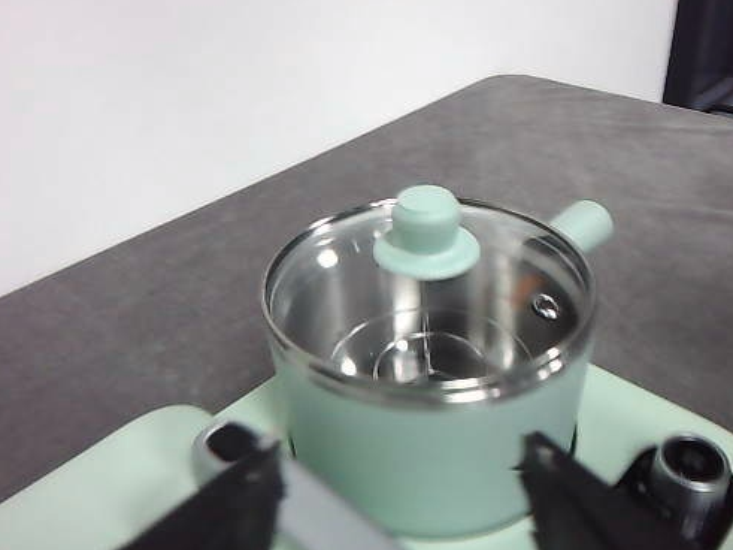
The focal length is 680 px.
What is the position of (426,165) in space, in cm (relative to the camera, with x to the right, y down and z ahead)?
(6.7, -12.3, 75.8)

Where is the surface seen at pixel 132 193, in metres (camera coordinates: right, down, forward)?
(-0.220, -0.076, 0.657)

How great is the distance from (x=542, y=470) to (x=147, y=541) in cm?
5.8

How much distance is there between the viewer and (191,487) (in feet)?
1.017

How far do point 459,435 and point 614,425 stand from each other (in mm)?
126

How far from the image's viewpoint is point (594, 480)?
0.320 ft

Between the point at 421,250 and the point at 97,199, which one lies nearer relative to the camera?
the point at 421,250

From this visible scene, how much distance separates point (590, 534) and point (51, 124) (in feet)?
1.964

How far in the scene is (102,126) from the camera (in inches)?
24.21

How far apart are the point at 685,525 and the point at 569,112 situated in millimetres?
654

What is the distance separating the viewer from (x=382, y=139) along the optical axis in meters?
0.826

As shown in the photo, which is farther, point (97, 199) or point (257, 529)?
point (97, 199)

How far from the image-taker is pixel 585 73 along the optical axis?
1.187m

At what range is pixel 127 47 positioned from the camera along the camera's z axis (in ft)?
1.986

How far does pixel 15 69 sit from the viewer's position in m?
0.552

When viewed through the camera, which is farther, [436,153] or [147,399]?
[436,153]

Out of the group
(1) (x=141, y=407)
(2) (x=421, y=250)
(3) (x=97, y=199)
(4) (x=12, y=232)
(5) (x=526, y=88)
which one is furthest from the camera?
(5) (x=526, y=88)

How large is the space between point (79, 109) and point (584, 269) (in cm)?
46.5

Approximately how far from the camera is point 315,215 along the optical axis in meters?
0.678

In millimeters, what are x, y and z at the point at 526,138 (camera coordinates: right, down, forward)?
(191, -163, 805)

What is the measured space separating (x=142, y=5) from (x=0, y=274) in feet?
0.852

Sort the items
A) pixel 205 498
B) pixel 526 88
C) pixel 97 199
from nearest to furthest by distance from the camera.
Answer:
pixel 205 498
pixel 97 199
pixel 526 88

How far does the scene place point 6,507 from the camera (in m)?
0.309
